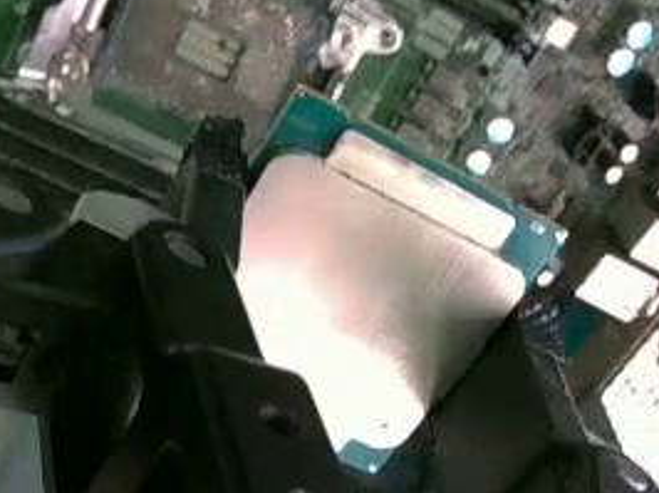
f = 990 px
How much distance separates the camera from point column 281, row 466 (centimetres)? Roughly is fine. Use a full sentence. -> Looking through the camera, point column 281, row 466 is about 8 cm away.
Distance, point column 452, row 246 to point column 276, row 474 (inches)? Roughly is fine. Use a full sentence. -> The estimated distance from point column 276, row 474 to point column 452, row 246 is 3 in.
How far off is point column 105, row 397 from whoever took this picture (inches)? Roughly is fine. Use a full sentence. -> The distance from the camera to point column 105, row 397 is 4 in.
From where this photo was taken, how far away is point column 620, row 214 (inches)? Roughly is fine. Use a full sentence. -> In camera coordinates, point column 620, row 214 has a depth of 13 in.
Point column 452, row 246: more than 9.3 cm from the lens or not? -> yes
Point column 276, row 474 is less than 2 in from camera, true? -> no
